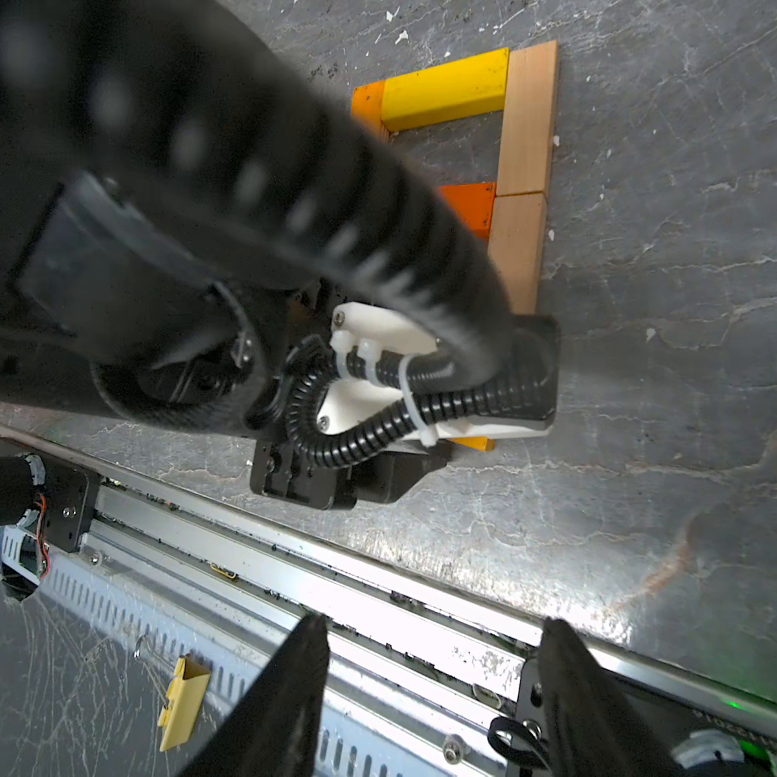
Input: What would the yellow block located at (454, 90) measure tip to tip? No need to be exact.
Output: 9 centimetres
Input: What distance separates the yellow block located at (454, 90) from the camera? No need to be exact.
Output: 29 centimetres
